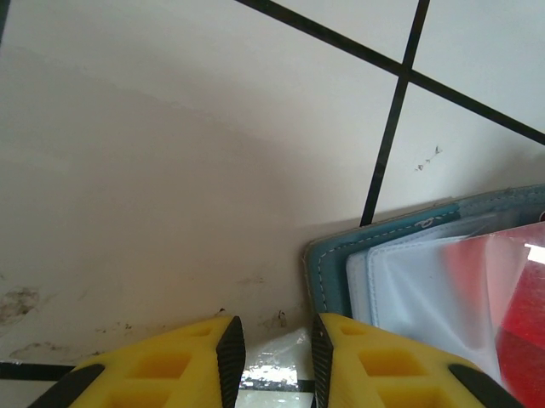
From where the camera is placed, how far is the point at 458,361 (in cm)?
6.4

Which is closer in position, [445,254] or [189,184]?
[189,184]

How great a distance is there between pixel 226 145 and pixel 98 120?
0.098ft

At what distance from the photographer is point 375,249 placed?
9.9cm

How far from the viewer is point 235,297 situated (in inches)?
3.60

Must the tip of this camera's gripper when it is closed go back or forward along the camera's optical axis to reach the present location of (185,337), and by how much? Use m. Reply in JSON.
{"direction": "back", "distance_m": 0.019}

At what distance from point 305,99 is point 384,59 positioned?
0.096ft

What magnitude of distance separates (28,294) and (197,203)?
0.043m

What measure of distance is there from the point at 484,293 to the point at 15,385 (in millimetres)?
137

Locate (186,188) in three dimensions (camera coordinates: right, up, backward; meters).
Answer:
(-0.021, 0.004, -0.084)

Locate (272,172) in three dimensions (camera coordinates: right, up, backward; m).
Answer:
(0.001, 0.009, -0.091)

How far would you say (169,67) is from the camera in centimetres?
8.0

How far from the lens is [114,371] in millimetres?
62

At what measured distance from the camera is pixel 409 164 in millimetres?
106

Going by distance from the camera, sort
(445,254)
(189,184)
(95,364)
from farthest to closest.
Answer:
1. (445,254)
2. (189,184)
3. (95,364)

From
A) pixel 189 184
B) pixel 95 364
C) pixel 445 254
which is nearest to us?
pixel 95 364

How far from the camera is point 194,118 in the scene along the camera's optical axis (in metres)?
0.083

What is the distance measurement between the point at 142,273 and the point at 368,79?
0.269 feet

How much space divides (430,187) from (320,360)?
65 millimetres

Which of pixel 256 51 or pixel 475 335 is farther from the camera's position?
pixel 475 335

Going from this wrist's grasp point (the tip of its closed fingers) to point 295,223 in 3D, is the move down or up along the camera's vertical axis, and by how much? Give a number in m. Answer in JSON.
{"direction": "up", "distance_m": 0.029}

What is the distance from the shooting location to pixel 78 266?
3.06 inches

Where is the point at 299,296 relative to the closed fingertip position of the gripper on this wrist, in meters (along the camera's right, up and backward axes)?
(0.007, 0.008, -0.004)

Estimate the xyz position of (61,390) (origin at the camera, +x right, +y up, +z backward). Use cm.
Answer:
(-3.5, -3.1, -5.6)

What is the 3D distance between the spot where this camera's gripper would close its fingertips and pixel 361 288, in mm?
27

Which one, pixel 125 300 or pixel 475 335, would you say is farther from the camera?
pixel 475 335

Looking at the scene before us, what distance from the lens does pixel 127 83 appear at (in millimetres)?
77
